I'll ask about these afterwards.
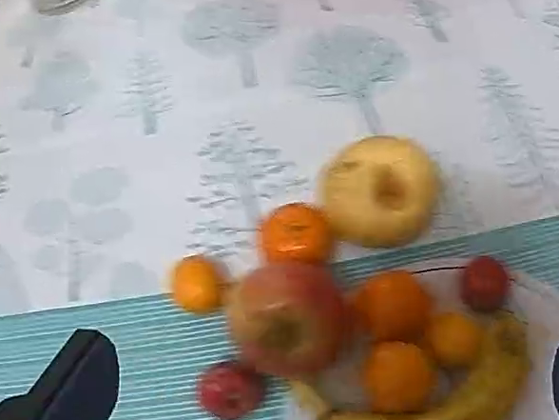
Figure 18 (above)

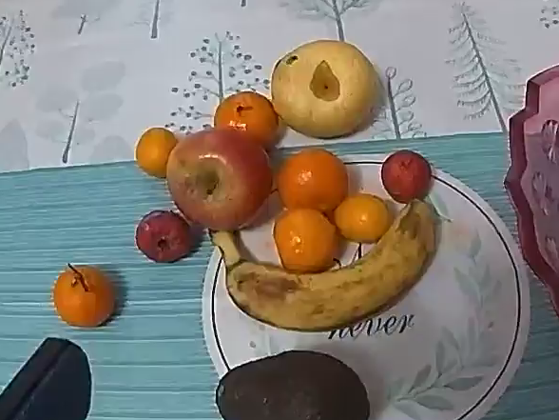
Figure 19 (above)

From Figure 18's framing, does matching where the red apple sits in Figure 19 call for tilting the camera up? no
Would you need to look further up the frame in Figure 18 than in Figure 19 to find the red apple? no
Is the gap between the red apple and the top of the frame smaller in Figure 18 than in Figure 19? no
